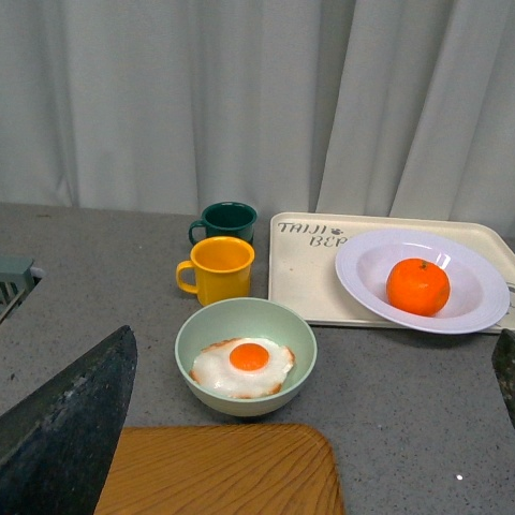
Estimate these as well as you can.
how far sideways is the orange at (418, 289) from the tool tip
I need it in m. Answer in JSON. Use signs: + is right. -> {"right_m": 0.16}
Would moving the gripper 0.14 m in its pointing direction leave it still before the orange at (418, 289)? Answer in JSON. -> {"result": true}
